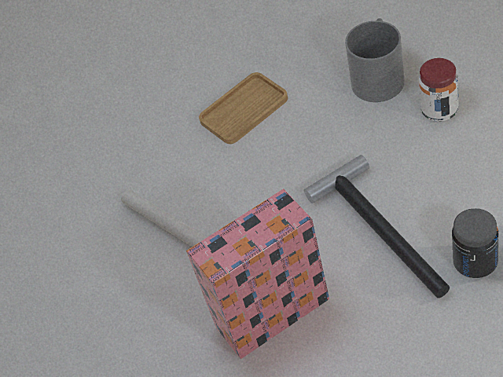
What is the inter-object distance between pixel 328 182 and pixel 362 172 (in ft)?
0.208

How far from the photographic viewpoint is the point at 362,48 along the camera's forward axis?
1.817 meters

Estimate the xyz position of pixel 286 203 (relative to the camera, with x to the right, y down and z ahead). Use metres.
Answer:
(0.048, 0.021, 1.440)

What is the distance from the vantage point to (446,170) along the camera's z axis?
66.40 inches

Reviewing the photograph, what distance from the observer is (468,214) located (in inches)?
59.51

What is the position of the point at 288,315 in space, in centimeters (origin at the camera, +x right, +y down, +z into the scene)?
(5.4, 18.4, 153.8)

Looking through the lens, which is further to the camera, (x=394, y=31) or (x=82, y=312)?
(x=394, y=31)

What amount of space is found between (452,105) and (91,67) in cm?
68.1

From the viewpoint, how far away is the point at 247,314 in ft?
4.838

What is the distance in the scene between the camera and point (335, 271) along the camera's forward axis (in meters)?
1.604

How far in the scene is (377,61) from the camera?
1724 mm

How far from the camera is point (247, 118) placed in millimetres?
1825

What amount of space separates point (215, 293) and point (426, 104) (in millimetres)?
540

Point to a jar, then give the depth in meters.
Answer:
[475,243], 1.483 meters

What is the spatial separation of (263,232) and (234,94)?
50.4 centimetres

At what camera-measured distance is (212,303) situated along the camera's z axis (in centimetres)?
147.6

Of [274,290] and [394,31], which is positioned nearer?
[274,290]
